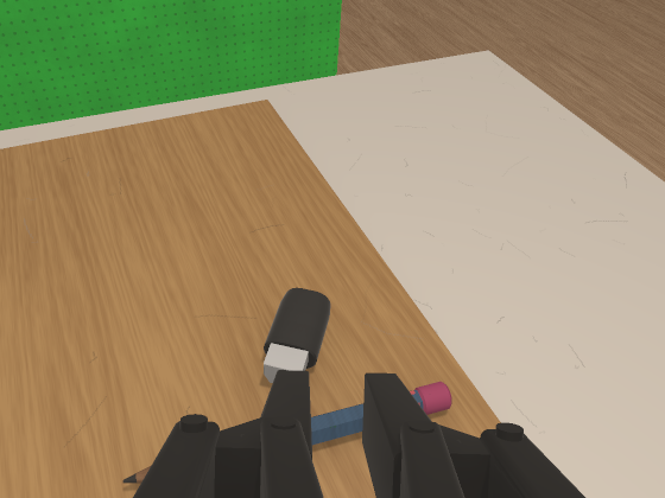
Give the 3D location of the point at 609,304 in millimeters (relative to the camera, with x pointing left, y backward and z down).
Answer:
(-128, -276, 25)

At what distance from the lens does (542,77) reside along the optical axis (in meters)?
1.91

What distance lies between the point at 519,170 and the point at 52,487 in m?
0.28

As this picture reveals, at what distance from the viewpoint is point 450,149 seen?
360 mm

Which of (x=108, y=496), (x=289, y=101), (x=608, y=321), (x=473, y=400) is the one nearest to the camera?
(x=108, y=496)

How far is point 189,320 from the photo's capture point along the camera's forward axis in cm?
25.2

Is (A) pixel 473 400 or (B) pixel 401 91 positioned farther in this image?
(B) pixel 401 91

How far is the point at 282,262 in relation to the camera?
28.1 centimetres

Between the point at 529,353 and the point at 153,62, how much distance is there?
0.56m

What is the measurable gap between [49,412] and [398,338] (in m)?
0.14

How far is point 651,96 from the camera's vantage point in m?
1.85

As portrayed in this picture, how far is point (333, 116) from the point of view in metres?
0.38

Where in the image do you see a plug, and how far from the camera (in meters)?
(296, 332), 0.231 meters

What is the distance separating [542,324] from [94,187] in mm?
236

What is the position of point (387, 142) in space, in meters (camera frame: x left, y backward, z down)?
(-0.034, -0.361, -0.065)

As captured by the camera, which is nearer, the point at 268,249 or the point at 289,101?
the point at 268,249

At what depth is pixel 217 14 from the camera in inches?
25.82

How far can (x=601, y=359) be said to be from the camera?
0.25 m
